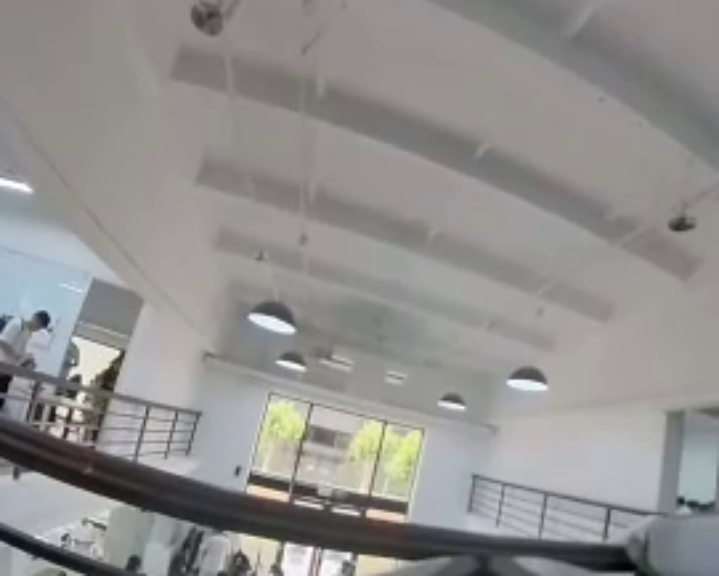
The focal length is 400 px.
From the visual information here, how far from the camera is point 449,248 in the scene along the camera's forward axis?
4868 mm

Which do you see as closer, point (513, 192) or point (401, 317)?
point (513, 192)

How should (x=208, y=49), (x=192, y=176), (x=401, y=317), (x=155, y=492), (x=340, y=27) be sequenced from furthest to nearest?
(x=401, y=317)
(x=192, y=176)
(x=208, y=49)
(x=340, y=27)
(x=155, y=492)

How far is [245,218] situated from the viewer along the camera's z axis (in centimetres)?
548.1

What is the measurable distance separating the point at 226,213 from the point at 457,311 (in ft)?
11.632

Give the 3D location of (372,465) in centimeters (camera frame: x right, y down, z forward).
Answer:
(13.7, 312.8, 668.0)

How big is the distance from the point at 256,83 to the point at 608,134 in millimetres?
2953

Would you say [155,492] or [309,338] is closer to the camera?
[155,492]

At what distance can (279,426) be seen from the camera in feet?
22.609

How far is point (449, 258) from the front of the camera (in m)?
4.847

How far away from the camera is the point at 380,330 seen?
272.50 inches

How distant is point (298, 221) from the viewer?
5.191 meters

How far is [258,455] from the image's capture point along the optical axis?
6742 millimetres

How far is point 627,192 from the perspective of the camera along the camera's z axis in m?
3.144

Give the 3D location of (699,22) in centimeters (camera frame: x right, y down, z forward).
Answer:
(179.6, -166.7, 161.4)

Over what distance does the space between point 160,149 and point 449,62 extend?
293.9cm

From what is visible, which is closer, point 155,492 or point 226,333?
point 155,492

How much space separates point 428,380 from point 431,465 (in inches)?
61.10

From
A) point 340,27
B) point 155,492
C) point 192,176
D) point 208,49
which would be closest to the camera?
point 155,492

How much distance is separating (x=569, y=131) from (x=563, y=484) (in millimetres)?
4554

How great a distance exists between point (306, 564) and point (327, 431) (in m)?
2.476

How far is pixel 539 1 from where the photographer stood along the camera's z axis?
202.1 centimetres

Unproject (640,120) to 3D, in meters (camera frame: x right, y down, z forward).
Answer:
(1.760, -1.195, 2.168)
